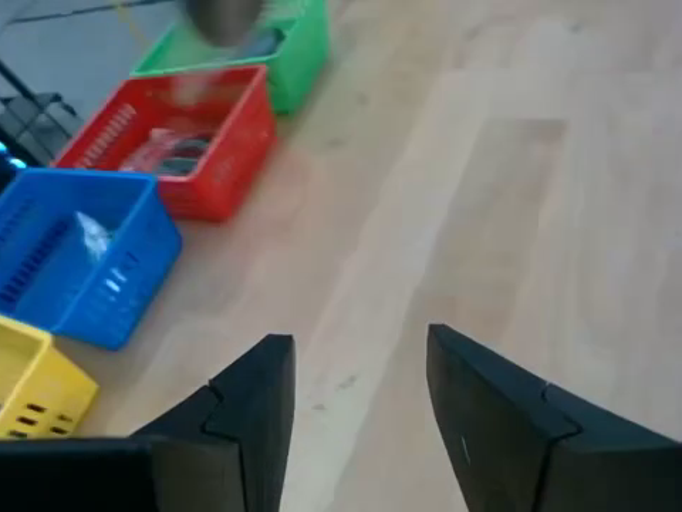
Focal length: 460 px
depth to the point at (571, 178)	0.264 m
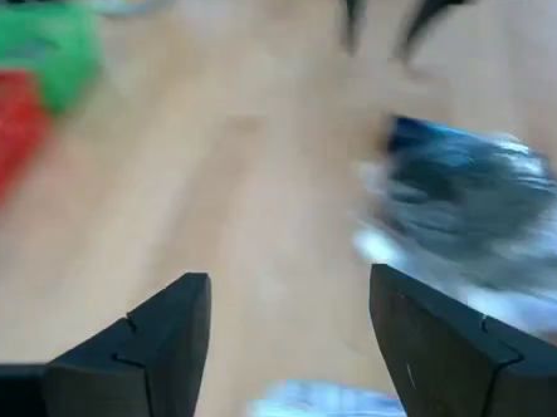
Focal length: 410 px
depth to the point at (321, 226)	0.273 m
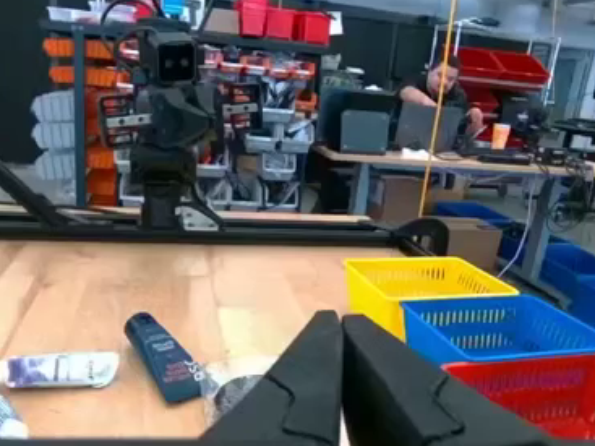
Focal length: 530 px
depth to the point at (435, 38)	4.078 m
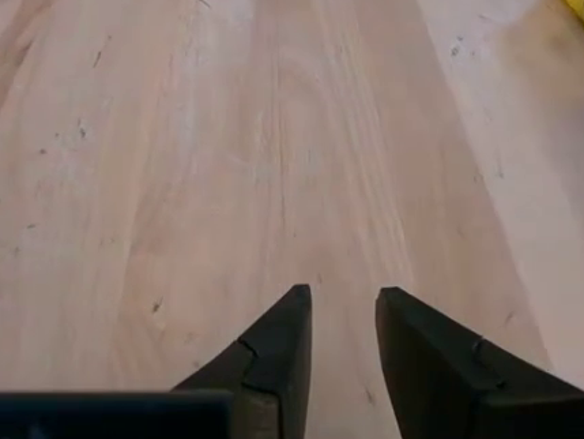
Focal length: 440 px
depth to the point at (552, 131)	0.236 m
